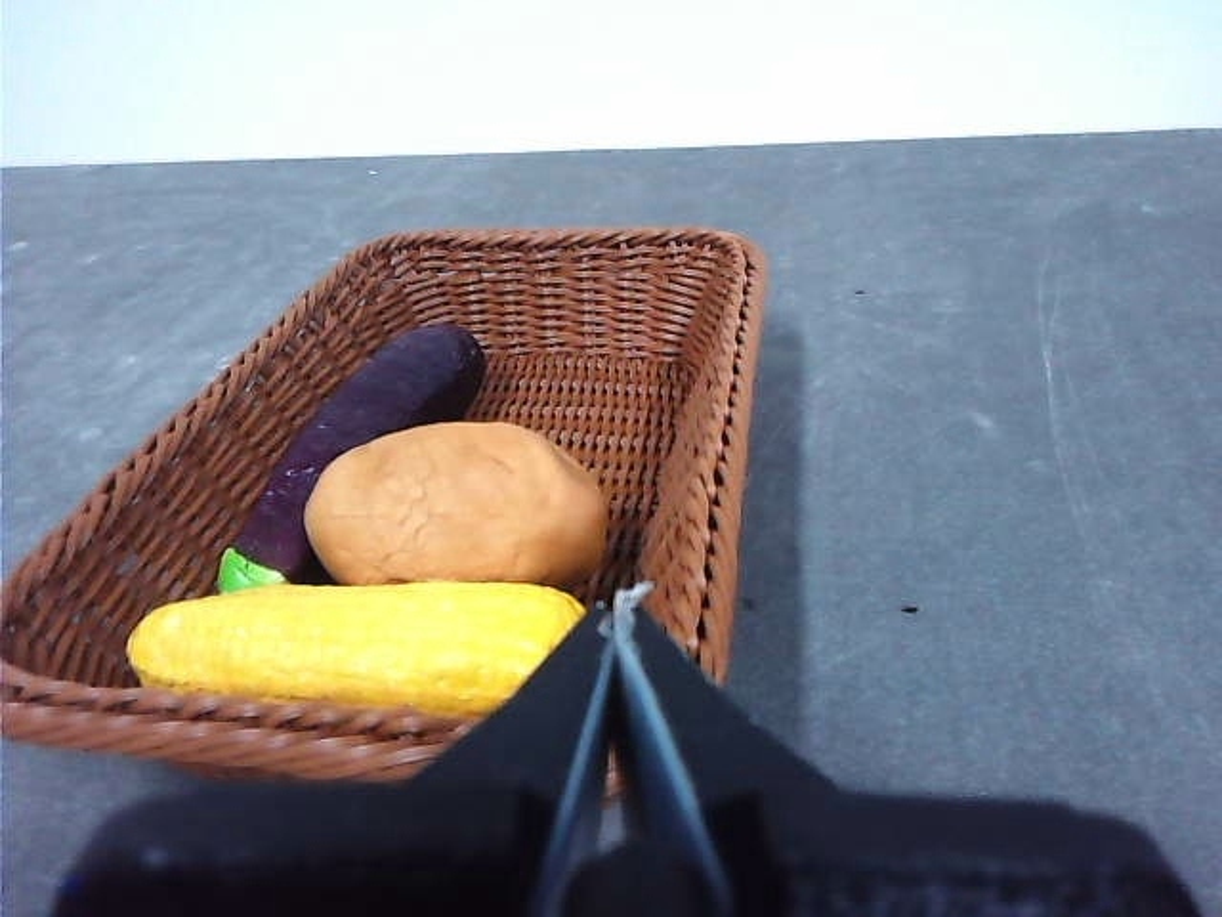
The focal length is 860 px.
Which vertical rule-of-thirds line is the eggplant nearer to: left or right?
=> left
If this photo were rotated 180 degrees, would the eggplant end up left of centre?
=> no
